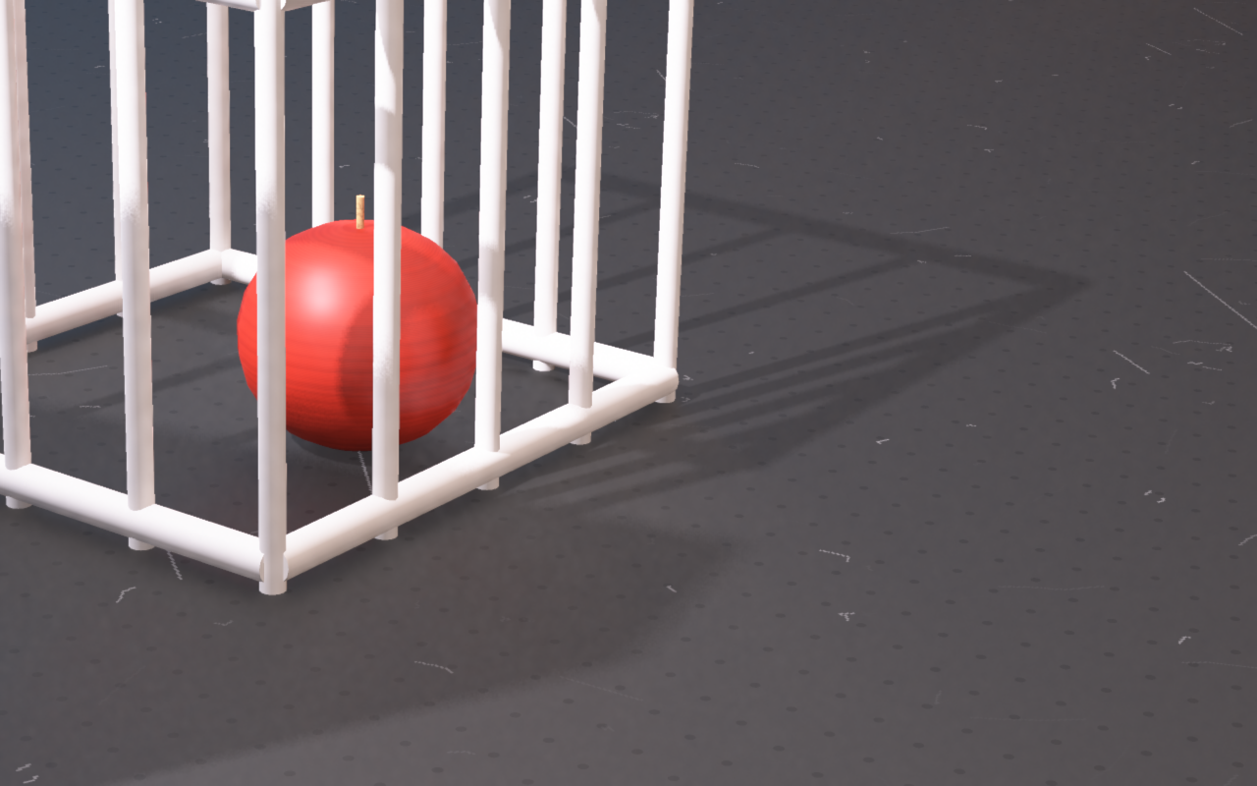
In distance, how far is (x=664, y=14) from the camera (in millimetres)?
1506

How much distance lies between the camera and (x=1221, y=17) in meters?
1.557

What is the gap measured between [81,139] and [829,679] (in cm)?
59.8

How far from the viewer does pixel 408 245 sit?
85.1 centimetres

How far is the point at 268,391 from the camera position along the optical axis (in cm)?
74.5

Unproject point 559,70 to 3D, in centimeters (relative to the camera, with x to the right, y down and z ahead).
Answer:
(-2.3, -10.8, 91.4)

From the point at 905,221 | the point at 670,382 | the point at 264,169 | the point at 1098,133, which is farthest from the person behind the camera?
the point at 1098,133

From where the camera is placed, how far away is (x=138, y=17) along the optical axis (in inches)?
29.12

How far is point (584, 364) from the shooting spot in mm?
876

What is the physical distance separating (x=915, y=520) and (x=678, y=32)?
17.6 cm

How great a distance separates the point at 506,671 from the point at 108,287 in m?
0.314

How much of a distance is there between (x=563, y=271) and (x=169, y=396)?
7.87 inches

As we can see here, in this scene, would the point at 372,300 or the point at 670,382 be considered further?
the point at 670,382

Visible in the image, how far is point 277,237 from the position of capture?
73.1 cm

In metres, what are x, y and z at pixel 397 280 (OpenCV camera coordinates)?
(-0.066, -0.032, 0.780)

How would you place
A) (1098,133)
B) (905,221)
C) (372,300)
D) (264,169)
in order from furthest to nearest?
(1098,133) → (905,221) → (372,300) → (264,169)

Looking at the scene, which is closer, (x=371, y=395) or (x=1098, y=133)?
(x=371, y=395)

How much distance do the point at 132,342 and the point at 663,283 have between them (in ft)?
0.682

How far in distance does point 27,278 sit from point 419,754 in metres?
0.327

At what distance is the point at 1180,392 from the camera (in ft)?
3.133

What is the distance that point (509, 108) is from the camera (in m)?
1.295

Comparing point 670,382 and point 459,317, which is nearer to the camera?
point 459,317

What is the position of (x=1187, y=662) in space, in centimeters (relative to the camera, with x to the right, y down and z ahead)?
(15.3, 7.4, 74.8)
